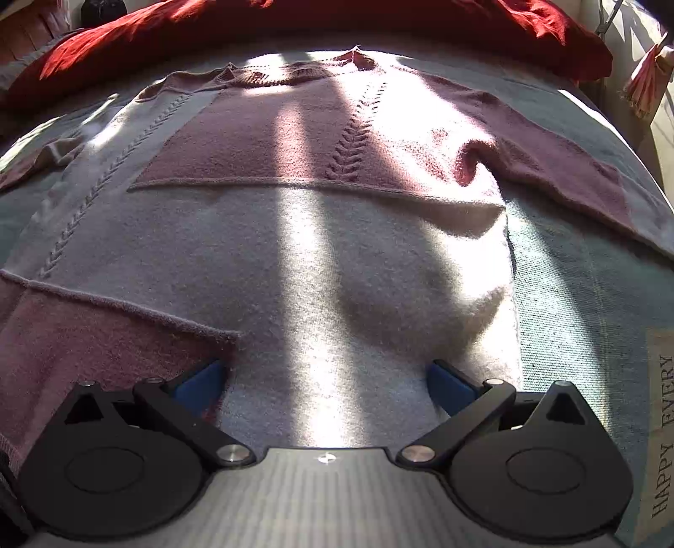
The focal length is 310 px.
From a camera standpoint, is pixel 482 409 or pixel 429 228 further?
pixel 429 228

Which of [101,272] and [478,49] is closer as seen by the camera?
[101,272]

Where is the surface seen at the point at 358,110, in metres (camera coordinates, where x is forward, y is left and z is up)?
(0.252, -0.029, 0.163)

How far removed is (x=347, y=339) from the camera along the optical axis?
14.4 cm

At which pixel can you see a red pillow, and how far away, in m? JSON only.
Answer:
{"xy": [294, 21], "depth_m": 0.438}

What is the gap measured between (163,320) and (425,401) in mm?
137

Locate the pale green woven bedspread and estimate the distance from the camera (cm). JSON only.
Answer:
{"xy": [590, 295], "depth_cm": 15.6}

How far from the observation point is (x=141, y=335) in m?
0.149

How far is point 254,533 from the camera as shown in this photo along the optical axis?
0.037 m

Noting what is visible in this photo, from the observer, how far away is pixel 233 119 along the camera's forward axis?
0.843 ft

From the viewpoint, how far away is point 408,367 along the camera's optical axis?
0.137 metres

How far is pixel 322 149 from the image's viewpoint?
214 mm

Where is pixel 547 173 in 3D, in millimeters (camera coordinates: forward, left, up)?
(205, -189, 100)

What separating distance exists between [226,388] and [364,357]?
0.214 ft

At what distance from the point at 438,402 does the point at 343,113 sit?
9.53 inches

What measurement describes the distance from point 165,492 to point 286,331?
107mm

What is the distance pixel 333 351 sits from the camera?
5.58 inches

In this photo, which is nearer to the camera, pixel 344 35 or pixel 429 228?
pixel 429 228

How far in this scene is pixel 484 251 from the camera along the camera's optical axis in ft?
0.544
